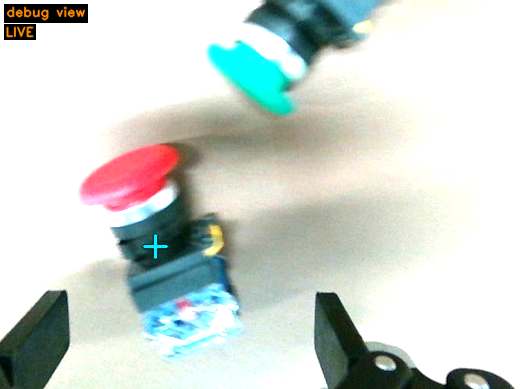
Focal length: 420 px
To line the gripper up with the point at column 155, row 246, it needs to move 1.3 centimetres to the left.
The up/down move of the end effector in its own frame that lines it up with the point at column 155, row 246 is 2.5 centimetres up.
